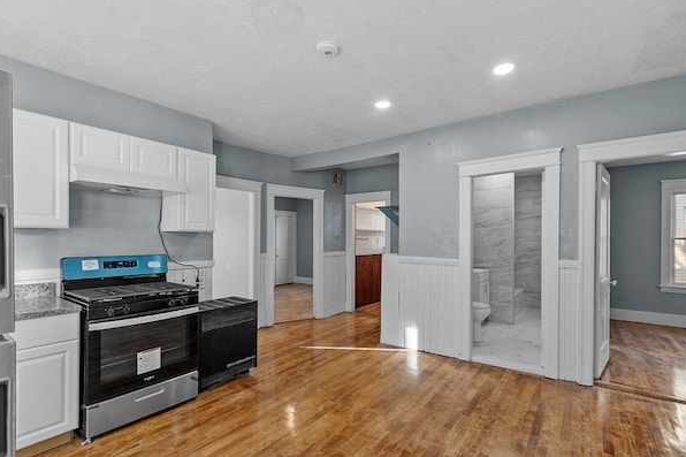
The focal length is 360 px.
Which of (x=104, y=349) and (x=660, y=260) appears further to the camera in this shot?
(x=660, y=260)

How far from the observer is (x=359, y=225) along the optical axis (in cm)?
791

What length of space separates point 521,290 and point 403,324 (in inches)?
116

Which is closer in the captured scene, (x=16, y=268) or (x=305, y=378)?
(x=16, y=268)

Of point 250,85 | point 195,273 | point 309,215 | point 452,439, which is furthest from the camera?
point 309,215

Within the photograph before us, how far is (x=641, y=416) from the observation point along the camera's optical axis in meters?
2.55

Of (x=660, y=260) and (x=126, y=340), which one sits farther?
(x=660, y=260)

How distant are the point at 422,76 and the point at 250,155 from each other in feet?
9.60

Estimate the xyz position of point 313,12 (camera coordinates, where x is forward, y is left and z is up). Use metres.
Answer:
(2.00, 0.16, 1.19)

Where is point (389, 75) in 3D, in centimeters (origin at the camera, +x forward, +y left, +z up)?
(278, -36, 118)

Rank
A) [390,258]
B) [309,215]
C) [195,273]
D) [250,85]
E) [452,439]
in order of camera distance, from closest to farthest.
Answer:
[452,439] → [250,85] → [195,273] → [390,258] → [309,215]

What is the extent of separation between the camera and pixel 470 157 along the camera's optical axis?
12.4 ft

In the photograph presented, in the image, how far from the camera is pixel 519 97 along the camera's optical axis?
3.17 m

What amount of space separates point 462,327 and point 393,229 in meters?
2.43

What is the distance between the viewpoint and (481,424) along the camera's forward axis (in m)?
2.49

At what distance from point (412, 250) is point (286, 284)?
5759 mm

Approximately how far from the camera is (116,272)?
298 cm

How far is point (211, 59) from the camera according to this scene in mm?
2561

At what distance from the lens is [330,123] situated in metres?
3.96

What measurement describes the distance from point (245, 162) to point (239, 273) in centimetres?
167

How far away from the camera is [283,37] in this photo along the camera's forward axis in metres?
2.26

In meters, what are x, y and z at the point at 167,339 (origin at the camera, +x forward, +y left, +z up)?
(2.74, 1.33, -0.84)

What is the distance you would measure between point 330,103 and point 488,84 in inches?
54.1
